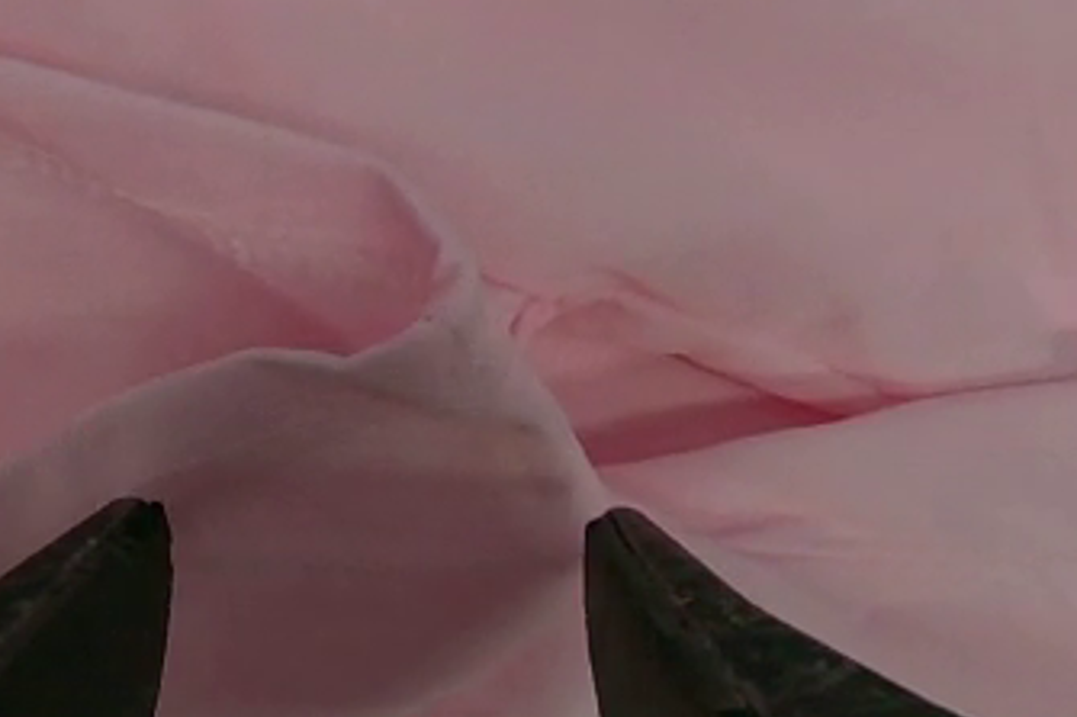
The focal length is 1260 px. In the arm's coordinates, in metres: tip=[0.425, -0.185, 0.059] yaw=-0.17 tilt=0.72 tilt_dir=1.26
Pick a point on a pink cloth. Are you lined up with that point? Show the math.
Pink cloth: pixel (393, 85)
Going straight down, the gripper lands at: (372, 510)
Gap right in the picture ≈ 0.005 m
Gap up in the picture ≈ 0.053 m
Picture right, in the arm's axes = (cos(yaw), sin(yaw)) = (cos(-0.17), sin(-0.17)) = (0.986, -0.169)
Picture up, in the arm's axes = (-sin(yaw), cos(yaw)) = (0.169, 0.986)
Move = gap right · picture right + gap up · picture up = 0.005 · (0.986, -0.169) + 0.053 · (0.169, 0.986) = (0.014, 0.051) m
New position = tip + move = (0.425, -0.185) + (0.014, 0.051) = (0.439, -0.134) m
Distance to move = √(0.014² + 0.051²) = 0.053 m
Lined up (within 0.02 m)? 0.053 ≥ 0.02, so no
